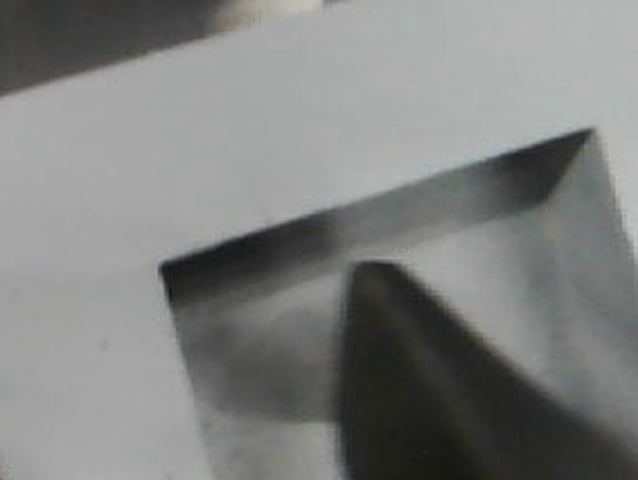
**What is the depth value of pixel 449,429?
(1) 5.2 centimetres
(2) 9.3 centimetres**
(2)

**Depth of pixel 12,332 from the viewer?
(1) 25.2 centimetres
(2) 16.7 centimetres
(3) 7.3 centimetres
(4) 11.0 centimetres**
(4)

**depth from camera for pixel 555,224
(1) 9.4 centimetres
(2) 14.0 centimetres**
(2)

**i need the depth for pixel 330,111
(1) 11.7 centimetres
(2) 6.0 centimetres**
(1)

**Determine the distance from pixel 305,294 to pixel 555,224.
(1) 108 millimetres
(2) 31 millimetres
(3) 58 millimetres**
(2)

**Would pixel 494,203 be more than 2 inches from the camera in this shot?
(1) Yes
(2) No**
(1)

